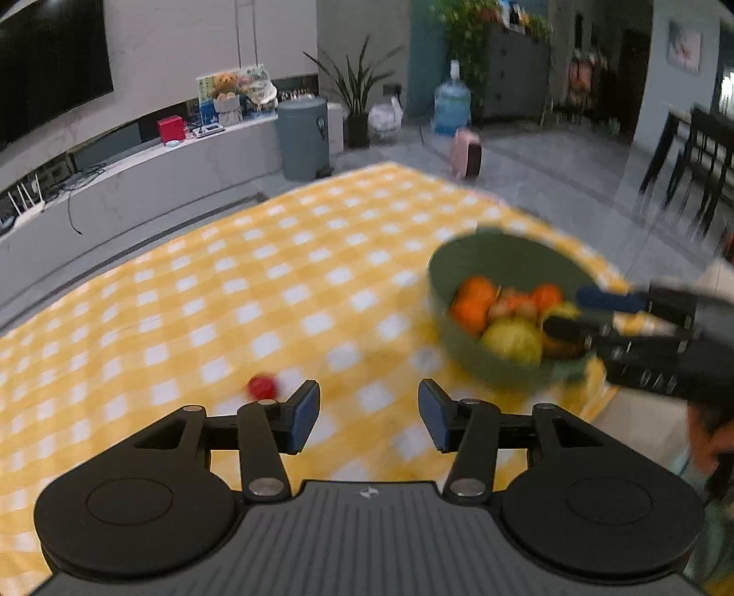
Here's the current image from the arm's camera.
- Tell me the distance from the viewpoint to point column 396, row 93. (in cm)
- approximately 217.7cm
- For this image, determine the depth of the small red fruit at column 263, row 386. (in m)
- approximately 0.298m
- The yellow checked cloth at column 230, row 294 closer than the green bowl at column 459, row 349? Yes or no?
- no
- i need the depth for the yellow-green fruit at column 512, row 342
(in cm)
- approximately 28.1cm
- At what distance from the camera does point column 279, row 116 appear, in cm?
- approximately 145.9cm
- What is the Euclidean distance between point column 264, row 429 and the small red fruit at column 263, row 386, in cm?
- approximately 22.7cm
